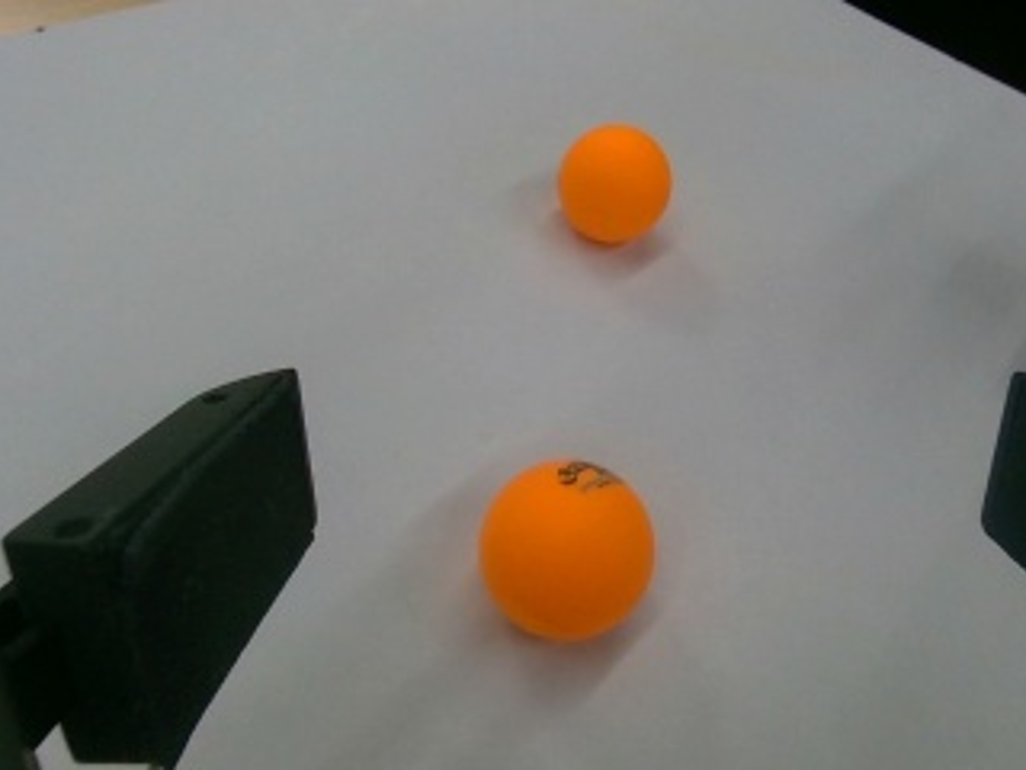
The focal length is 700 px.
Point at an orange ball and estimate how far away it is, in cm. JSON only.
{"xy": [565, 537], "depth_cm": 14.5}
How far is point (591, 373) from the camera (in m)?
0.219
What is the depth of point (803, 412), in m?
0.227
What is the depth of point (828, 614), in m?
0.185
